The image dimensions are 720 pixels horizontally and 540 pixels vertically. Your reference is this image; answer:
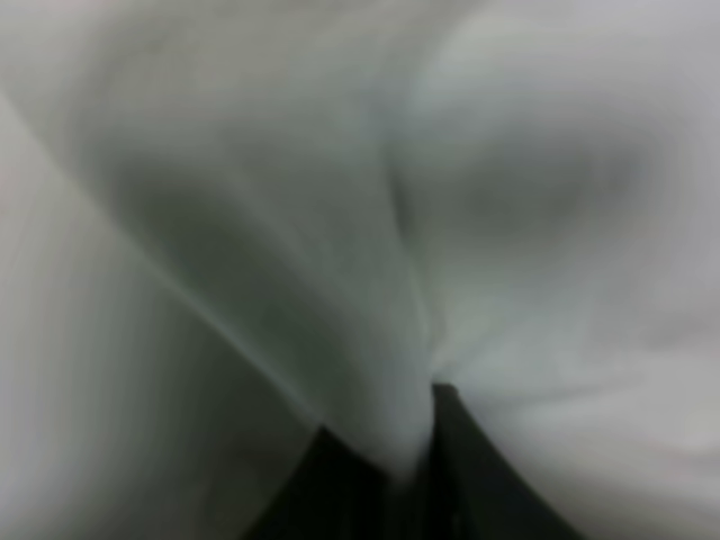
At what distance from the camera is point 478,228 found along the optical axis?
14.8cm

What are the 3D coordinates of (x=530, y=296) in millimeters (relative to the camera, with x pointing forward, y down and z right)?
(151, 5, 36)

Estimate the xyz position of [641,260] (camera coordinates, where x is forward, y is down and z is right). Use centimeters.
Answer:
(15.6, -0.3, 6.2)

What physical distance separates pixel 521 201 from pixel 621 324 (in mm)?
37

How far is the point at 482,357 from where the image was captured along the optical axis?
0.149 m

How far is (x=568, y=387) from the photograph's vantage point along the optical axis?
0.154m

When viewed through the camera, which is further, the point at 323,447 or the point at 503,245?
the point at 503,245

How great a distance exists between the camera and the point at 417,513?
10.7 cm

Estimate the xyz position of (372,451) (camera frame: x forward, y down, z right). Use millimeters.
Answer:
(103, 27, 1)

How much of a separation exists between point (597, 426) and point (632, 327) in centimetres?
2.4

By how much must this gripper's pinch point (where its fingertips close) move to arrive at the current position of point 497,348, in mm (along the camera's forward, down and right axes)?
(26, -14, 25)

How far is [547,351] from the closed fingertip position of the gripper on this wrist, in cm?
4.8

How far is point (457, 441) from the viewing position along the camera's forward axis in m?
0.100

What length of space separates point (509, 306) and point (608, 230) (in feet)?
0.094

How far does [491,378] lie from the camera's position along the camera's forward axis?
0.150m

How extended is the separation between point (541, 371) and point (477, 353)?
16 millimetres

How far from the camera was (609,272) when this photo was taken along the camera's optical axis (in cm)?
15.4

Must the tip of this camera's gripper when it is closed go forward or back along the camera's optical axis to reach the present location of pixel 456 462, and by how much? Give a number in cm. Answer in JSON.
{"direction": "back", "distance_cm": 3.0}

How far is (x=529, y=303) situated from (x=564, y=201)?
0.024 m

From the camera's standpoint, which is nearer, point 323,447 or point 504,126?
point 323,447

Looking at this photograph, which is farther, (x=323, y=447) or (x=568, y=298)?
(x=568, y=298)

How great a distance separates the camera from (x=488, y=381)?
0.150 meters

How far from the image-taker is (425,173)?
0.479ft

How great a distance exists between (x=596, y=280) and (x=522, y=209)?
0.024 m
